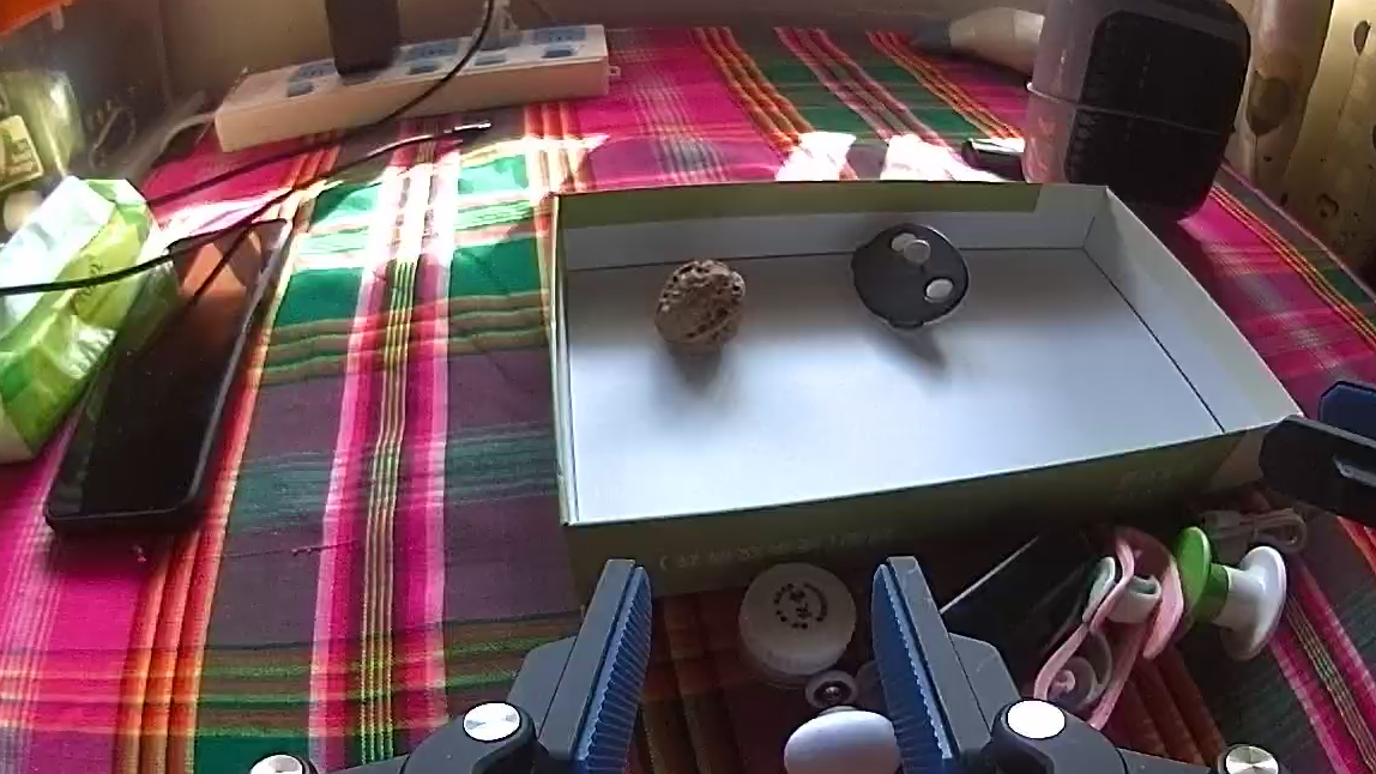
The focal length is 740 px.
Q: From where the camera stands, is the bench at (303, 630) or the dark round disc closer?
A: bench
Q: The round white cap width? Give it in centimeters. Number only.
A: 2.6
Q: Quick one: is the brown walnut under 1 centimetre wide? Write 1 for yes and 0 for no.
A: 0
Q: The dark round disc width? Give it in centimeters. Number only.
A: 4.2
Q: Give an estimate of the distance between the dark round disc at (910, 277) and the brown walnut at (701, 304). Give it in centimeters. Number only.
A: 8.1
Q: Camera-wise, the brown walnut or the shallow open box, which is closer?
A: brown walnut
